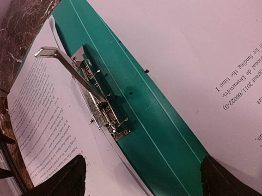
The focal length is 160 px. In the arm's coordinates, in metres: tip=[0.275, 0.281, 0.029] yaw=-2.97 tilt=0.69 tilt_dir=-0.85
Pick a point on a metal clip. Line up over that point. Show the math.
Metal clip: pixel (94, 92)
Going straight down, the gripper lands at: (153, 158)
Offset right in the picture: about -0.041 m
Offset up in the picture: about 0.050 m
Picture right, in the arm's axes = (cos(yaw), sin(yaw)) = (cos(-2.97), sin(-2.97)) = (-0.985, -0.171)
Picture up, in the arm's axes = (-sin(yaw), cos(yaw)) = (0.171, -0.985)
Move = offset right * picture right + offset up * picture up = -0.041 * (-0.985, -0.171) + 0.050 * (0.171, -0.985) = (0.049, -0.042) m
New position = tip + move = (0.275, 0.281) + (0.049, -0.042) = (0.324, 0.239) m
Length of the move = sqrt(0.049^2 + (-0.042)^2) = 0.065 m
Lined up before moving (within 0.02 m)? 0.065 >= 0.02, so no
